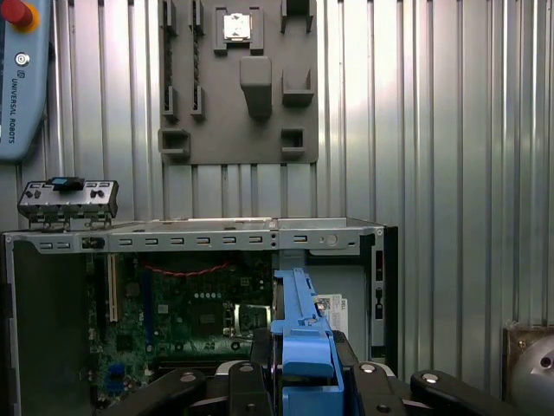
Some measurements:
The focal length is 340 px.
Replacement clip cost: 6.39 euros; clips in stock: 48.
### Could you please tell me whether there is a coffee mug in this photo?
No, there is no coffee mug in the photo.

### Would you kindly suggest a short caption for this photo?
Robot gripper at an open computer

### Determine whether the surface at (196, 397) is positioned farther from the camera than the surface at (81, 109).
no

### Let me know the depth of the point at (302, 339). A rough figure will do.
13 cm

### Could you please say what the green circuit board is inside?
The open computer case

### depth of the point at (68, 202)
A rough figure will do.
33 cm

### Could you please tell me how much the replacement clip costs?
The replacement clip costs 6.39 euros.

